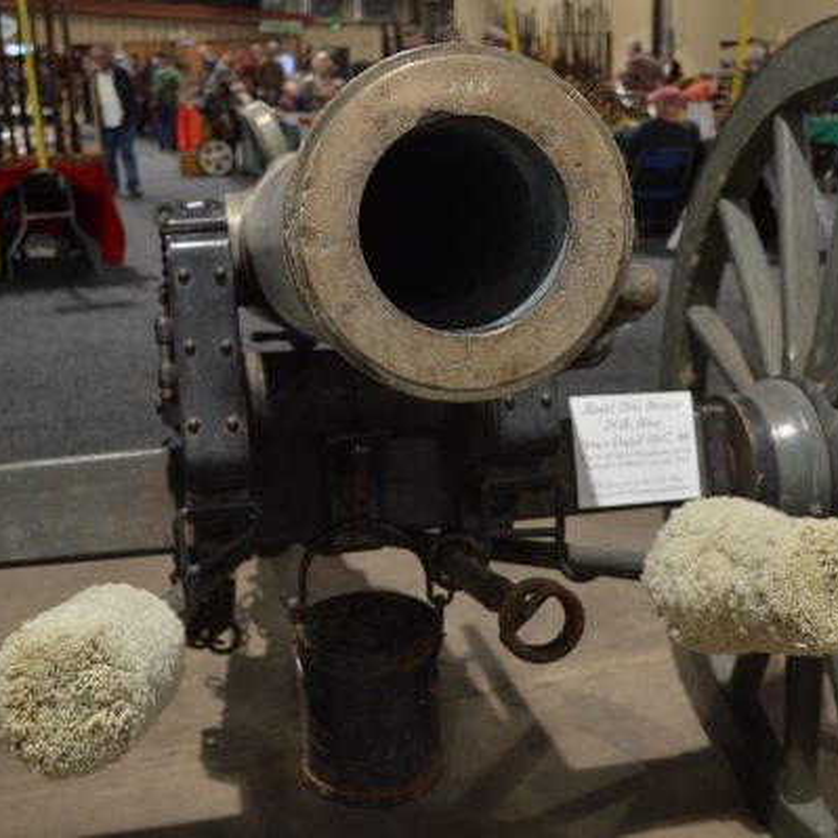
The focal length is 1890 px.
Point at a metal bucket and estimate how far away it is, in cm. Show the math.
Pixel: (368, 696)
Edge pixels: (360, 591), (379, 807)
Size in the image = sqrt((379 - 360)^2 + (807 - 591)^2) = 217 px
Physical size ≈ 24.1 cm
Distance from the camera = focal length * physical size / size in the image = 1890 * 24.1 / 217 = 209.9 cm
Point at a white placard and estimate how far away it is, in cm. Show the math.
Pixel: (635, 448)
Edge pixels: (574, 444), (696, 452)
Size in the image = sqrt((696 - 574)^2 + (452 - 444)^2) = 122 px
Physical size ≈ 13.0 cm
Distance from the camera = focal length * physical size / size in the image = 1890 * 13.0 / 122 = 201.4 cm
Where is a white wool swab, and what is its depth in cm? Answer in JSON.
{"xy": [763, 580], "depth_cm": 164.4}
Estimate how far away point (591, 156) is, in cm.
162.3
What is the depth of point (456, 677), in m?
2.59
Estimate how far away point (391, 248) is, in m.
1.85
